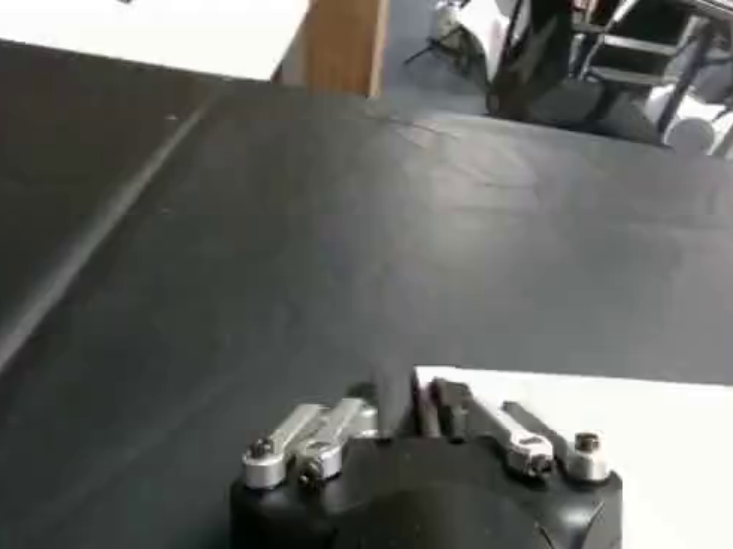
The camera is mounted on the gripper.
Need depth of the spot at (73, 36) from the camera.
(a) 21 inches (b) 12 inches
a
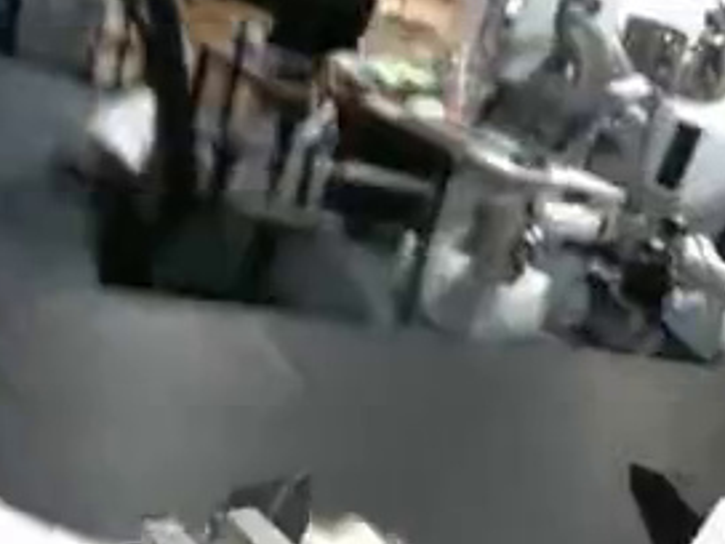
Need depth of the spot at (161, 262) from the camera.
(a) 65 inches (b) 104 inches
a
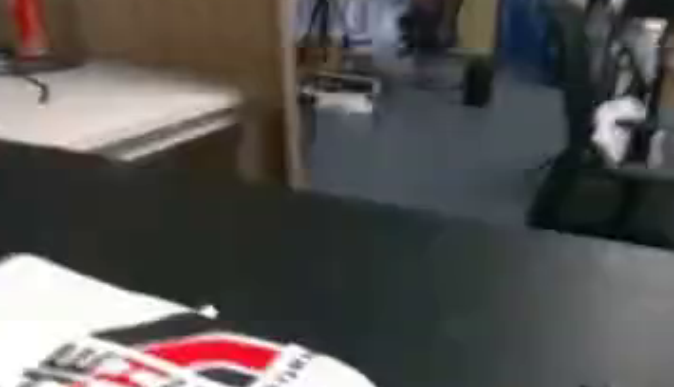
Need depth of the spot at (88, 313) from the camera.
(a) 18 inches (b) 10 inches
a
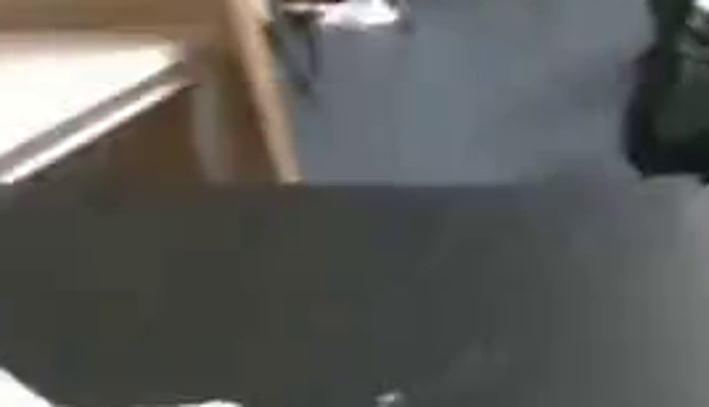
Need depth of the spot at (181, 144) from the camera.
(a) 255 inches (b) 119 inches (c) 55 inches
c
